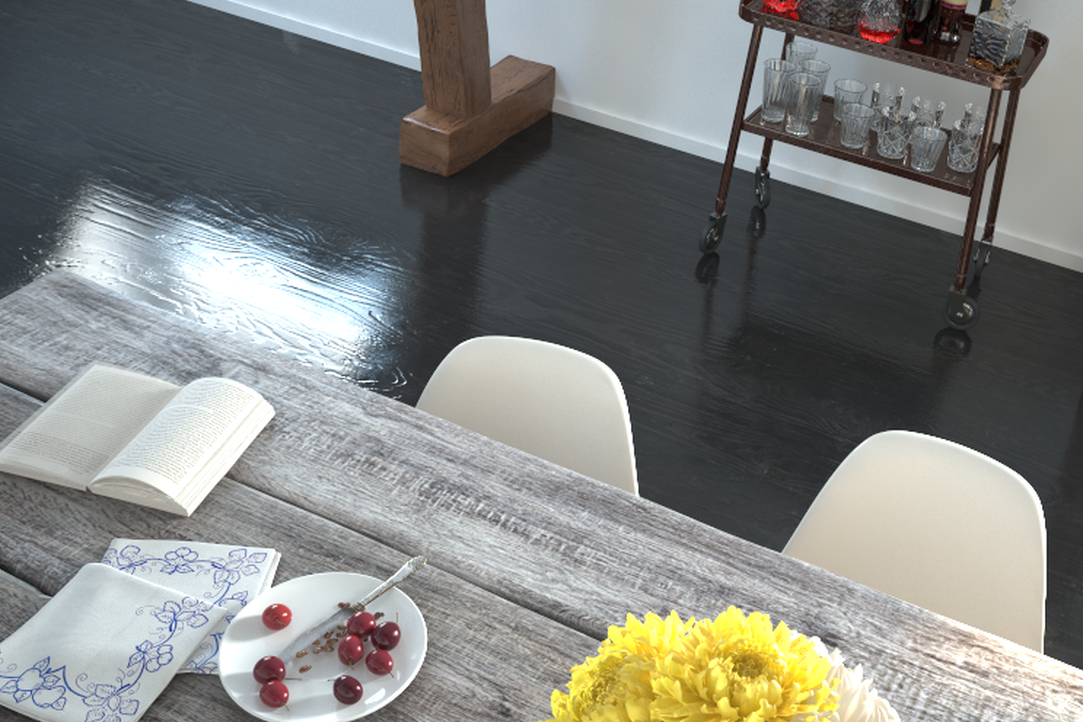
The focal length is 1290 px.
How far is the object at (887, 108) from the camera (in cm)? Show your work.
Opposite edges: (877, 82), (877, 131)
Actual size ≈ 13.6 cm
Apparent size = 131 - 82 = 49 px
Distance from the camera = focal length × actual size / apparent size = 1290 × 13.6 / 49 = 358.0 cm
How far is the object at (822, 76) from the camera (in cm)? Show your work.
Opposite edges: (802, 60), (816, 121)
Actual size ≈ 17.1 cm
Apparent size = √((816 - 802)² + (121 - 60)²) = 63 px
Distance from the camera = focal length × actual size / apparent size = 1290 × 17.1 / 63 = 350.1 cm
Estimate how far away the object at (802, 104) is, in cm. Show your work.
Opposite edges: (807, 72), (797, 136)
Actual size ≈ 17.3 cm
Apparent size = √((807 - 797)² + (136 - 72)²) = 65 px
Distance from the camera = focal length × actual size / apparent size = 1290 × 17.3 / 65 = 343.3 cm
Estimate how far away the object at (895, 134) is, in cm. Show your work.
Opposite edges: (895, 110), (895, 160)
Actual size ≈ 13.2 cm
Apparent size = 160 - 110 = 50 px
Distance from the camera = focal length × actual size / apparent size = 1290 × 13.2 / 50 = 340.6 cm
